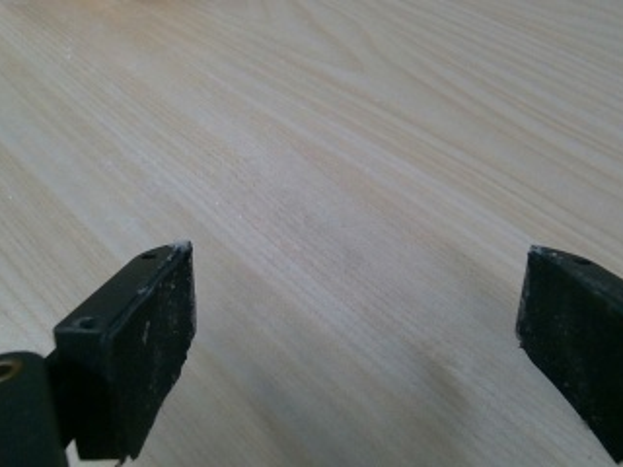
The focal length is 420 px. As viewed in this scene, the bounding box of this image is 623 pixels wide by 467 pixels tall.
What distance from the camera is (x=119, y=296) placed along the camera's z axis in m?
0.069

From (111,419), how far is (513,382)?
10.9 centimetres

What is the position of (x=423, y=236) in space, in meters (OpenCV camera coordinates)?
(0.039, 0.001, 0.148)

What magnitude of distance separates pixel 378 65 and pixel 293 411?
0.153 meters

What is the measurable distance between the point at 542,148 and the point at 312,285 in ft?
0.372

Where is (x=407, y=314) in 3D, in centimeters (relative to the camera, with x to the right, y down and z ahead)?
(3.0, 2.5, 13.3)

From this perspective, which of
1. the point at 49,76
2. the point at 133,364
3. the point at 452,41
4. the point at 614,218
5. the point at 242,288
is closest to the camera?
the point at 133,364

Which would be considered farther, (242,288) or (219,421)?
(242,288)

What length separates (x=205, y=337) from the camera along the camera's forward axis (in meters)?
0.127

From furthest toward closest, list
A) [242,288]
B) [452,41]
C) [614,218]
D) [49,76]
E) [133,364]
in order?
[452,41]
[49,76]
[614,218]
[242,288]
[133,364]

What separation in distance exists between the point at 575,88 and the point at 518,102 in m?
0.032

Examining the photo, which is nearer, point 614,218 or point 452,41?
point 614,218

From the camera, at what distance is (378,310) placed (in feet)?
0.438

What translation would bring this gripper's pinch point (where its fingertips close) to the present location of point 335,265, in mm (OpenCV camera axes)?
(-2, 4, 29)

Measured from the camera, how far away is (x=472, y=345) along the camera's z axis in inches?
5.07

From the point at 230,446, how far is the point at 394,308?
0.062 m

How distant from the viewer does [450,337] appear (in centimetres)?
13.0

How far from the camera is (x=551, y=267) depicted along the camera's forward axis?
8.4 centimetres

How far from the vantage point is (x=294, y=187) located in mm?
156

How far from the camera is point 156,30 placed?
20.0 cm

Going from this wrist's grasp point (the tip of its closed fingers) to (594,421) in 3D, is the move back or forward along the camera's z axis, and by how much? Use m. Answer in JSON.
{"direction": "back", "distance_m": 0.038}

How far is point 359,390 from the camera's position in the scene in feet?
0.396

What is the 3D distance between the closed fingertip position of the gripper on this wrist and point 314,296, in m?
0.028

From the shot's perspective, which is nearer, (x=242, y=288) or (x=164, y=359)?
(x=164, y=359)

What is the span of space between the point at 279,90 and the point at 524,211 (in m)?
0.111

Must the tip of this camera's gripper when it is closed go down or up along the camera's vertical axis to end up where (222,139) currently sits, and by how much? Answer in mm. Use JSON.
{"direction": "up", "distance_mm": 44}

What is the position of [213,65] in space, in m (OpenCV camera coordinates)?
(-0.044, -0.075, 0.189)
